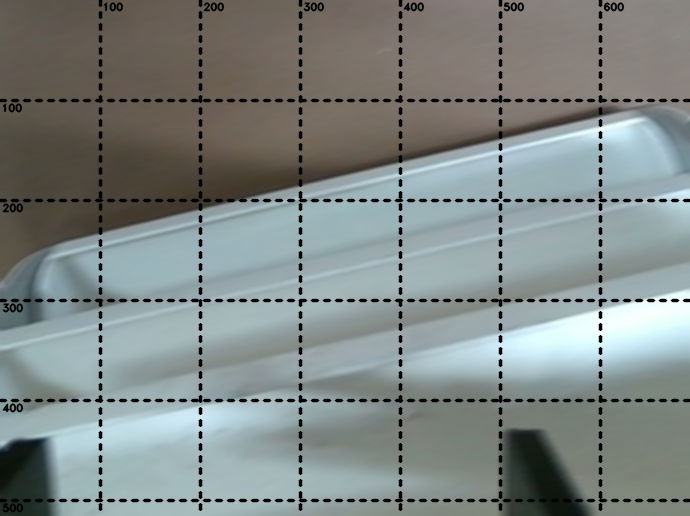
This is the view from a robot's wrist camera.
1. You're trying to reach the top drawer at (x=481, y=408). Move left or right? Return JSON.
{"result": "right"}
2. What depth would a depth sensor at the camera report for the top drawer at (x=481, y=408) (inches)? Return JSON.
{"result_in": 7}
